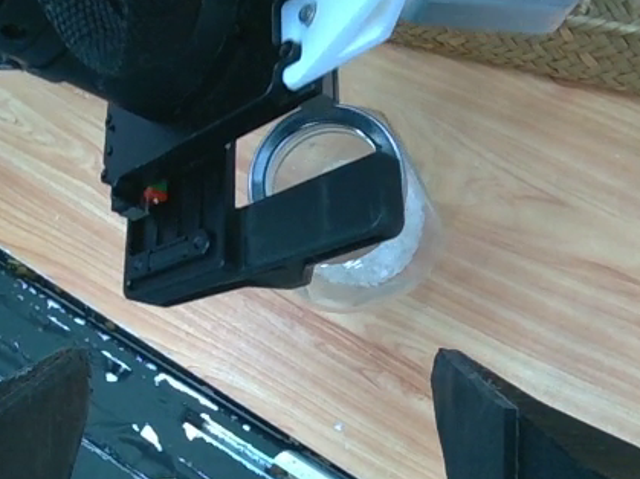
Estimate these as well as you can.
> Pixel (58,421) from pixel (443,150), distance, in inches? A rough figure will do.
roughly 12 inches
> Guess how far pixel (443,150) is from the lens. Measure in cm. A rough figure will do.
roughly 38 centimeters
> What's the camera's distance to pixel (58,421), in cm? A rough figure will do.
roughly 13 centimeters
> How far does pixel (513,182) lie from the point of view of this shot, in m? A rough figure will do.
roughly 0.37 meters
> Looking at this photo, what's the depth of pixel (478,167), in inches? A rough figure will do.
roughly 15 inches
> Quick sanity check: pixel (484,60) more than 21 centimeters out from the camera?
yep
